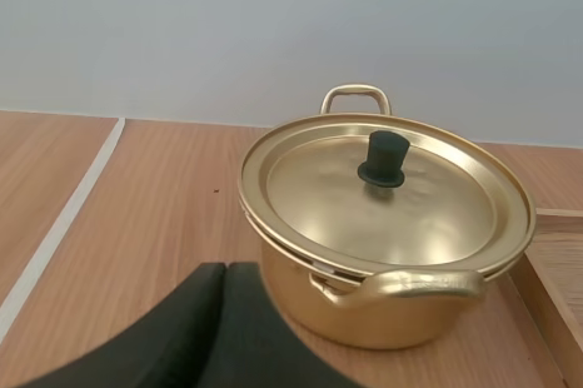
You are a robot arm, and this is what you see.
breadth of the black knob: 2.1 centimetres
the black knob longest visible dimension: 3.4 centimetres
